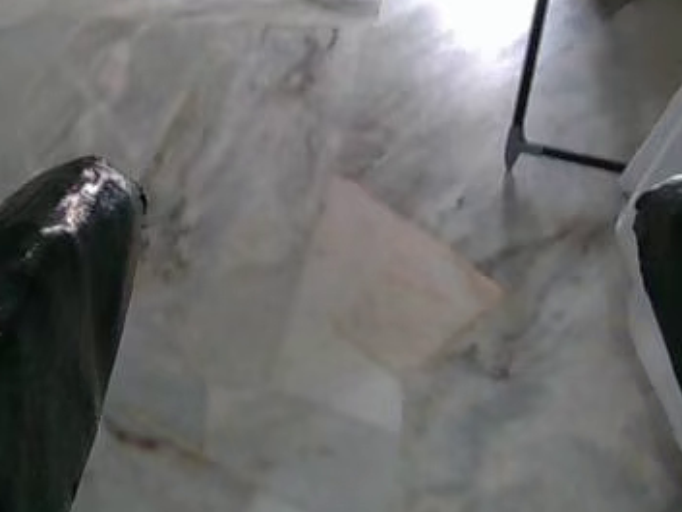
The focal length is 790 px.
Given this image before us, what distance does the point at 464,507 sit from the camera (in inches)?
34.98

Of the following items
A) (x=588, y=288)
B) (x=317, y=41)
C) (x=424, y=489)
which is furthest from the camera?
(x=317, y=41)

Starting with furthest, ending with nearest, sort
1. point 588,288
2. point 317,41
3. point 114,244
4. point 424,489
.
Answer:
1. point 317,41
2. point 588,288
3. point 424,489
4. point 114,244

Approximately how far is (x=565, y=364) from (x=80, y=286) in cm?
97.8

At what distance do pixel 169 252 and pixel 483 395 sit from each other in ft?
1.611

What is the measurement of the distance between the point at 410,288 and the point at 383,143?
0.313m

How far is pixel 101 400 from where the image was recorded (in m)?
0.094

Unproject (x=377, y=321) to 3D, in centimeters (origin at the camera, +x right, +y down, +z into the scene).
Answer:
(4.8, 8.6, 105.0)

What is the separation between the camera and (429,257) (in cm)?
112.4

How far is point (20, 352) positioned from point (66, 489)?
0.023 m

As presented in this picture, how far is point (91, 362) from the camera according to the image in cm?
8.7

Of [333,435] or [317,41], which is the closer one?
[333,435]

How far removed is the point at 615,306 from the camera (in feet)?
3.469

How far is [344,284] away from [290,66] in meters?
0.550

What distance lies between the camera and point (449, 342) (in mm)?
1026

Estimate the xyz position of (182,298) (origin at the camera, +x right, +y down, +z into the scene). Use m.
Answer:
(-0.219, 0.058, 1.088)

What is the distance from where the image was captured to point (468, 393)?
977 millimetres

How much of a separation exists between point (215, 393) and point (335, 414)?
151 mm

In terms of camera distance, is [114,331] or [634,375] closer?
[114,331]

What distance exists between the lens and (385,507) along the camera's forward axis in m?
0.891

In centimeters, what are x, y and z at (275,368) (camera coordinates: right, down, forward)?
(-8.4, 14.0, 100.7)

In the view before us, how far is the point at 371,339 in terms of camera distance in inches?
40.62

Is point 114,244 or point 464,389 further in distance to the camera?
point 464,389
